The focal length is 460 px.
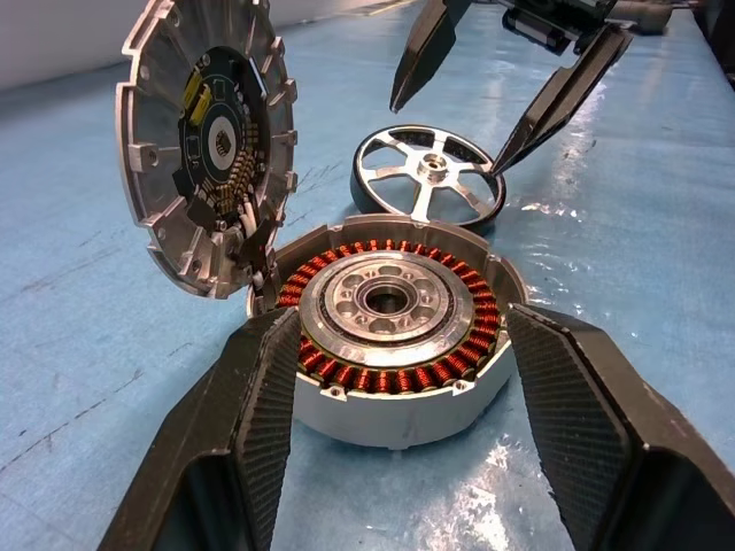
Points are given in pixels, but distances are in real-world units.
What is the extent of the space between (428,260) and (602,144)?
0.246 m

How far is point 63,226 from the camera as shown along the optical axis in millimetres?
249

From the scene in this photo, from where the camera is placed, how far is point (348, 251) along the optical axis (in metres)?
0.181

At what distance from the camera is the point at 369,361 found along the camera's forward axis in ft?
0.440

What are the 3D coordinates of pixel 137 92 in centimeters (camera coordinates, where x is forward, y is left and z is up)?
(9.1, 4.7, 3.8)

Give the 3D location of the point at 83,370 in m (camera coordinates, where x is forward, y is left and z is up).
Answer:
(0.166, 0.105, -0.034)

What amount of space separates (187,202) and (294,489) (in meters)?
0.086

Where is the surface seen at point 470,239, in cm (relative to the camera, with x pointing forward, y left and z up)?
(17.5, -4.0, 1.5)

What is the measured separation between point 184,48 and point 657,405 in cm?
11.8

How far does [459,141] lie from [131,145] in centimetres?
20.5

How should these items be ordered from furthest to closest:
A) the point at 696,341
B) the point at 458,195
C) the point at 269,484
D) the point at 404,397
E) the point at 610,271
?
the point at 458,195, the point at 610,271, the point at 696,341, the point at 404,397, the point at 269,484

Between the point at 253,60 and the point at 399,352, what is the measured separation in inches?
3.98

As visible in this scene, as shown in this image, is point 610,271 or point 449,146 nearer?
point 610,271

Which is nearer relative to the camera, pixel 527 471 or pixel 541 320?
pixel 541 320

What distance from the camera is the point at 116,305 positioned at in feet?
0.640

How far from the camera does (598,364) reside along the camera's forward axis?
70 mm

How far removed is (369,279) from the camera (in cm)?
16.3

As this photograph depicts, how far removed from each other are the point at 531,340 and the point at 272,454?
5.5cm

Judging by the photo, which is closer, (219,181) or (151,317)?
(219,181)

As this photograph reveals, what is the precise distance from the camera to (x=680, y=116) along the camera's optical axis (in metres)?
0.387

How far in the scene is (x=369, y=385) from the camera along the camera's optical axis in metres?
0.129

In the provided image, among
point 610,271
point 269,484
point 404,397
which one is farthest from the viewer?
point 610,271

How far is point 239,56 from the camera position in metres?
0.134
